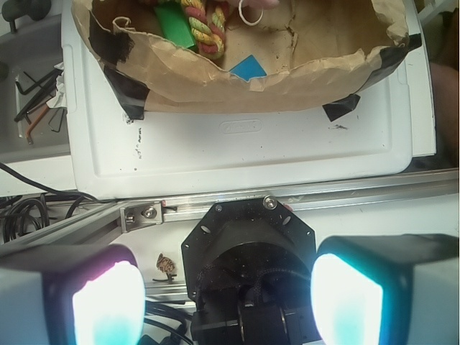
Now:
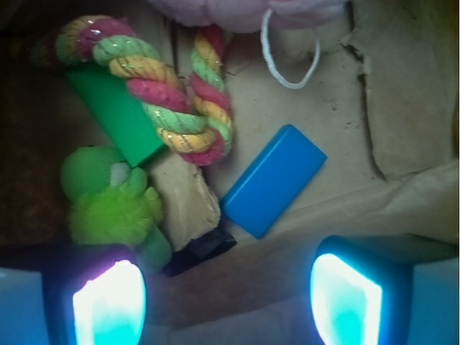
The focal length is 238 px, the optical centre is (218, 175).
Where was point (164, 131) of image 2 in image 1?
[194, 30]
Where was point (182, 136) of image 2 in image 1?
[202, 33]
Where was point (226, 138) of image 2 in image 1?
[219, 49]
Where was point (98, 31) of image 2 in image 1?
out of view
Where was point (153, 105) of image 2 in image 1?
[193, 17]
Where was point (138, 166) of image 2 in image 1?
hidden
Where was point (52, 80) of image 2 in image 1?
[141, 10]
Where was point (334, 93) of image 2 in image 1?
[278, 50]
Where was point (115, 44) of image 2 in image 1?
out of view
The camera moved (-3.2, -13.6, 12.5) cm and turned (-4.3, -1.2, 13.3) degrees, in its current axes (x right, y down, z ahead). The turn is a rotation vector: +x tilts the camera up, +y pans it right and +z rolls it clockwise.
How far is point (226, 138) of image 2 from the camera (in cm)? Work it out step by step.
Match in image 1: (219, 49)
Lens distortion: small
Without the rotation = (219, 49) rotated by (4.3, 1.2, -13.3) degrees = (192, 28)
Shift in y = 28 − 138 = -110 px
Pixels from centre = 28 − 175 = -147 px
Depth = (focal length × move down − pixels from centre × move ahead) ÷ shift = (238 × (-13.6) − (-147) × 12.5) ÷ (-110) = (-3236.8 − (-1837.5)) ÷ (-110) = -1399.3 ÷ (-110) = 12.7 cm
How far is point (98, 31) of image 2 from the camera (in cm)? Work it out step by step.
Match in image 1: out of view, so can't triangulate
Depth ≈ 8.4 cm
